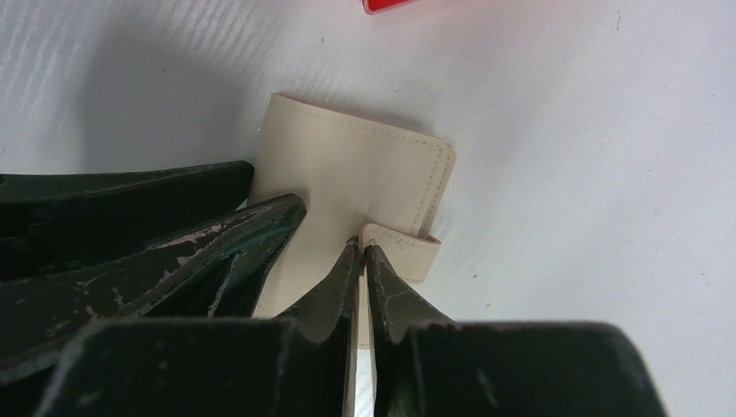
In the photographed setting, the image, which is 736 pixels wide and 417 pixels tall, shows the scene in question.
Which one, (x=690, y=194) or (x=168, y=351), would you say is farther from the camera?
(x=690, y=194)

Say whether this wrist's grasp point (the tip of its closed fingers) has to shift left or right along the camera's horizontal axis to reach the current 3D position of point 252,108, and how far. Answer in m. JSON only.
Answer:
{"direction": "left", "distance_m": 0.043}

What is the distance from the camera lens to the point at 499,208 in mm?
177

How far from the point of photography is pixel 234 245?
10.8 centimetres

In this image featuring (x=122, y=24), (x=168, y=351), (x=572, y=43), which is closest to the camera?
(x=168, y=351)

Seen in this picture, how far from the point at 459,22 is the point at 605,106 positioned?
0.257ft

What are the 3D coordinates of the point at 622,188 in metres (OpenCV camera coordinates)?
(0.126, -0.010, 0.183)

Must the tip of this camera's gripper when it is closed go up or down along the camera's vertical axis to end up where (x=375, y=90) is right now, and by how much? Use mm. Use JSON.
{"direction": "up", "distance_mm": 64}

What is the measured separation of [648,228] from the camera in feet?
0.636

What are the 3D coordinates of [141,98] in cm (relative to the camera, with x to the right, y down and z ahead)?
(-8.4, -4.2, 13.9)

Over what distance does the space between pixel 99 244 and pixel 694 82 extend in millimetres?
243

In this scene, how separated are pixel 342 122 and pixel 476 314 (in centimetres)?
12.4

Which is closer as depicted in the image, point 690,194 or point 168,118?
point 168,118

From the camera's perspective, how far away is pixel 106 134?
142 mm

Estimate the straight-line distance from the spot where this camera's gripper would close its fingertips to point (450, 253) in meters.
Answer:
0.054

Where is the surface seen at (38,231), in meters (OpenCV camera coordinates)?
(-0.081, 0.005, 0.092)

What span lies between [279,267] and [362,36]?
9.9 cm

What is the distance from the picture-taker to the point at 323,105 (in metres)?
0.150

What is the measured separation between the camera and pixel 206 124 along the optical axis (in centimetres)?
14.6

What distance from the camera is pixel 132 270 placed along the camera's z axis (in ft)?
0.269

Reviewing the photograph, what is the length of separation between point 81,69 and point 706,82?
259 mm

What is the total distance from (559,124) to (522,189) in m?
0.033

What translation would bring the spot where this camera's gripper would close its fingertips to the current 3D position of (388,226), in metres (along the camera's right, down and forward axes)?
(0.011, -0.010, 0.006)

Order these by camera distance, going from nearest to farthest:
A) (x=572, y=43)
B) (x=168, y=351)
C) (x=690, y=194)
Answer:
(x=168, y=351) < (x=572, y=43) < (x=690, y=194)

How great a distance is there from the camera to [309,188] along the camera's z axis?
145mm

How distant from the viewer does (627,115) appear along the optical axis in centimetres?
17.0
